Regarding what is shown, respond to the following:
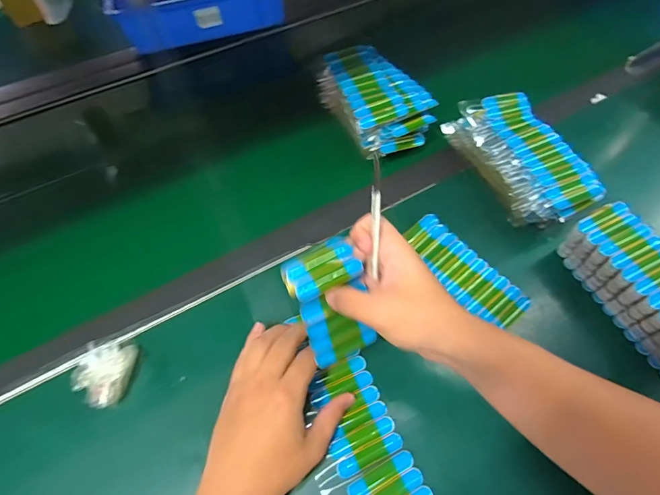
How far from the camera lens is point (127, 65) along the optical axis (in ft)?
2.45

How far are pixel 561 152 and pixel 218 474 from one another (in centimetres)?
47.4

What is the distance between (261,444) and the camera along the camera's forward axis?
0.30 meters

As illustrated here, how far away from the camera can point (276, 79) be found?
0.88 m

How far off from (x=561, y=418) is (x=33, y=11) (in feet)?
2.73

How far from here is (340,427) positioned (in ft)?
1.19

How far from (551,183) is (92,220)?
0.70 m

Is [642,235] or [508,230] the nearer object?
[642,235]

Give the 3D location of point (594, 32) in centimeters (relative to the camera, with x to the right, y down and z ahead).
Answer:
(80.4, -65.2, 115.2)

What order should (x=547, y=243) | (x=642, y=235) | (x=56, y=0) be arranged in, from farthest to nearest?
(x=56, y=0) → (x=547, y=243) → (x=642, y=235)

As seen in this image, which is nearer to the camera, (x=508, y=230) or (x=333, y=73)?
(x=508, y=230)

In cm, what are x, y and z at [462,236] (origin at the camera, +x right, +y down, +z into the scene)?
(18.4, -1.5, 53.1)

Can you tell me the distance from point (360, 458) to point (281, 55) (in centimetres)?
80.5

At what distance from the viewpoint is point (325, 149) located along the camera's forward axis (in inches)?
32.36

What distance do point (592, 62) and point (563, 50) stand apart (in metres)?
0.10

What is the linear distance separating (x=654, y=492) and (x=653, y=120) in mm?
551

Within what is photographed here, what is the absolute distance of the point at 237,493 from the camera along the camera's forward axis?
28.8cm

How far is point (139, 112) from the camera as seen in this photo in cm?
77.8

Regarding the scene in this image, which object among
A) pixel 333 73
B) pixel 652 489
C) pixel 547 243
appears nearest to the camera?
pixel 652 489

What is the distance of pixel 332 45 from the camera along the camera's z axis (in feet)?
4.68

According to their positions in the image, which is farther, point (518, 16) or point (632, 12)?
point (518, 16)

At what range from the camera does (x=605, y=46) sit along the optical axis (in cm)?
115.9

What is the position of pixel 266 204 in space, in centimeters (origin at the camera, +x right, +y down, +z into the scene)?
(-13.4, -9.1, 83.8)
